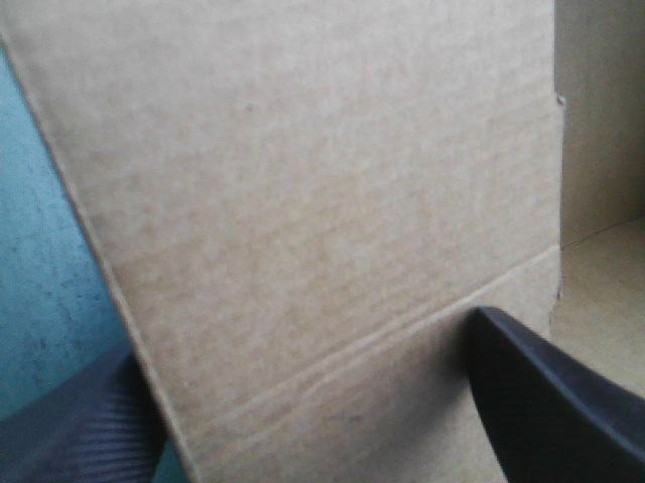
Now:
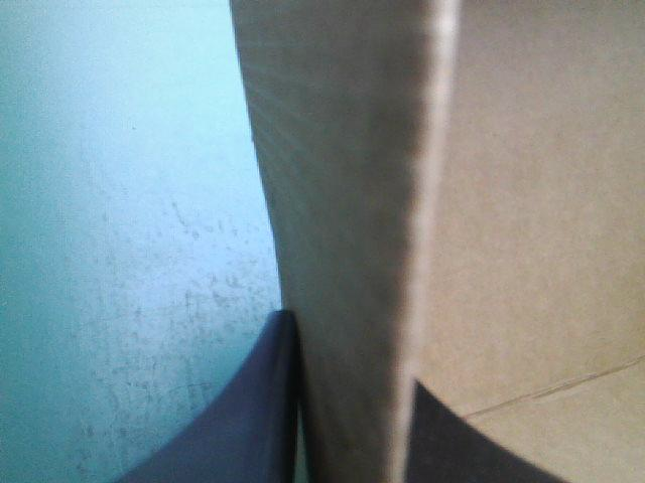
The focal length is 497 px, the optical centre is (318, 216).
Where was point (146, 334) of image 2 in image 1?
hidden
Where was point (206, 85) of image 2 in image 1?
out of view
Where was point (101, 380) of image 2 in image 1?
[51, 292]
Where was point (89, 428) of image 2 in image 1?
[42, 339]
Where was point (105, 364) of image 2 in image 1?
[54, 276]
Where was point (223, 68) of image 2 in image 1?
out of view
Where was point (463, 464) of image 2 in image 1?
on the gripper
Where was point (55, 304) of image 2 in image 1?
out of view
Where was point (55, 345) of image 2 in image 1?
out of view
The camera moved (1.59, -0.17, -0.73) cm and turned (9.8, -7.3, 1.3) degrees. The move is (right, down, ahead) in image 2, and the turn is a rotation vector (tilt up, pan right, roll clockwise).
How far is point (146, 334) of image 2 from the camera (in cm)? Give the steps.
In image 1: hidden, so can't triangulate
Depth ~ 33.1 cm
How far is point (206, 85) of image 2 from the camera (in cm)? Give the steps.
In image 1: out of view, so can't triangulate
Depth ~ 43.6 cm
